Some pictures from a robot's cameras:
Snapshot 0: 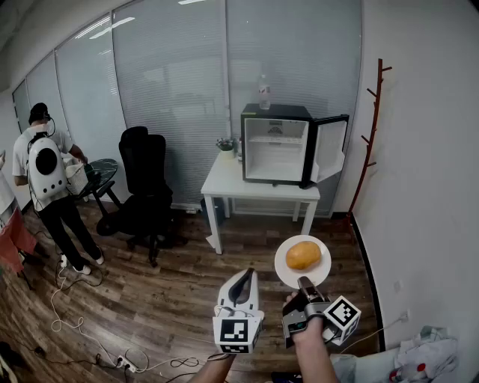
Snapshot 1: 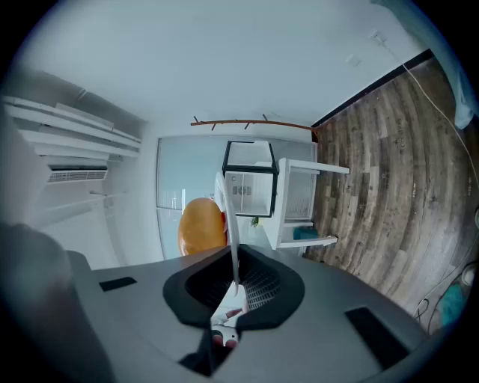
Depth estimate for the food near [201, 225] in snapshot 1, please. 119 mm.
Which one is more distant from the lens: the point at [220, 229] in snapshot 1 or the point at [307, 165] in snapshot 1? The point at [307, 165] in snapshot 1.
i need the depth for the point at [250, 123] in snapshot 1 1332 mm.
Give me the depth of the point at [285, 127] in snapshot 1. 1335 mm.
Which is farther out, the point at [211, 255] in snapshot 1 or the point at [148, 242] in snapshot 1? The point at [148, 242] in snapshot 1.
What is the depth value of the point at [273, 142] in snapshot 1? 1379 mm.
